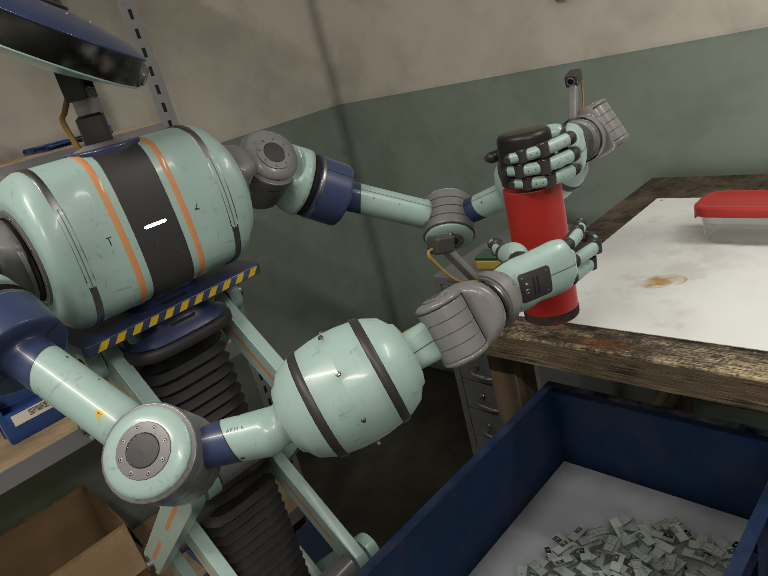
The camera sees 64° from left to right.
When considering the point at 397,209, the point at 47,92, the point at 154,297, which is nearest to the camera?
the point at 154,297

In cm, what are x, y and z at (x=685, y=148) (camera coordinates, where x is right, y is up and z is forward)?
(70.9, 32.8, 144.5)

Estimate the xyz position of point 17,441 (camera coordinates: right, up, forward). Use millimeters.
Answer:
(-756, -317, 1269)

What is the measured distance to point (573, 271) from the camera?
0.70m

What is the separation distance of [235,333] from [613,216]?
83.7 centimetres

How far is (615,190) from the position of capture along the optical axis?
160.8 centimetres

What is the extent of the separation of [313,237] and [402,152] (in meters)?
0.43

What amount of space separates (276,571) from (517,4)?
4.686 feet

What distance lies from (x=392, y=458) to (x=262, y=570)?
92.3 centimetres

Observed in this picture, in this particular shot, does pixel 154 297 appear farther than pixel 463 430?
No

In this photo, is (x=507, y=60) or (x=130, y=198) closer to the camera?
(x=130, y=198)

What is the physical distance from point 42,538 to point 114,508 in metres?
0.21

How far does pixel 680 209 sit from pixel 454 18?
0.86 meters

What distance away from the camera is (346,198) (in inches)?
39.78

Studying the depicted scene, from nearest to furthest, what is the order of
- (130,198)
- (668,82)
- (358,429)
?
1. (358,429)
2. (130,198)
3. (668,82)

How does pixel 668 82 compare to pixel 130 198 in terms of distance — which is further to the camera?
pixel 668 82

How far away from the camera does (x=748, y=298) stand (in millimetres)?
871

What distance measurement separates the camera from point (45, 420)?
1303mm

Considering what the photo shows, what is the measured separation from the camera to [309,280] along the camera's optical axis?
2166 millimetres

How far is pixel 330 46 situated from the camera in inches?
82.28

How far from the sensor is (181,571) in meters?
1.15

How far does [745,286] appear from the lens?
0.90 metres

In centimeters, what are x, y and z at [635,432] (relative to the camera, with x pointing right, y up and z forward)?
(39.1, -22.5, 95.7)
